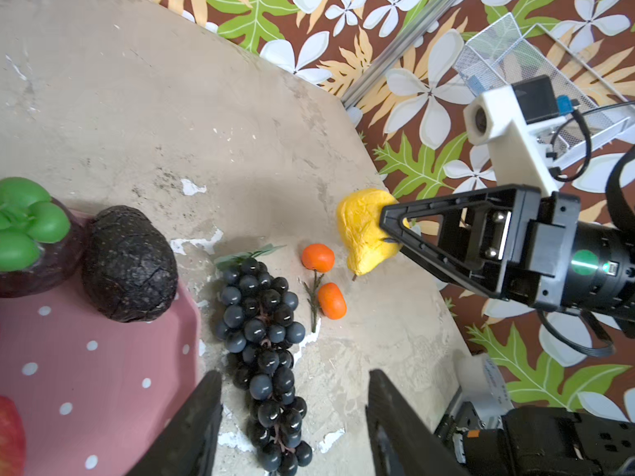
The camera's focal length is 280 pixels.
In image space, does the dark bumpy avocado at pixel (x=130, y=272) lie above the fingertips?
Yes.
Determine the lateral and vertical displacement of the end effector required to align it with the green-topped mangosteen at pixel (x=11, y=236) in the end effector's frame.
Move 5.7 in left and 0.8 in up.
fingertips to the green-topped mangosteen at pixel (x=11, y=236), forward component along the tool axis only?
2.5 in or so.
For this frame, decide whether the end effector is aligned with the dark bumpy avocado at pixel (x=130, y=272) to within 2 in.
No.
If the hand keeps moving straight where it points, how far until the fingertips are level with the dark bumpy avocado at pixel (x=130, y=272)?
Estimated 3.3 in.
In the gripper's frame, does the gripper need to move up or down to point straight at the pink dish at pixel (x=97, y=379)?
Shift down.
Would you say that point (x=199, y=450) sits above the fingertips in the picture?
No.
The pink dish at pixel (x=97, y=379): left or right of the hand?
Left, I think.
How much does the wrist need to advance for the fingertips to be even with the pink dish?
The pink dish is 2.4 in ahead.
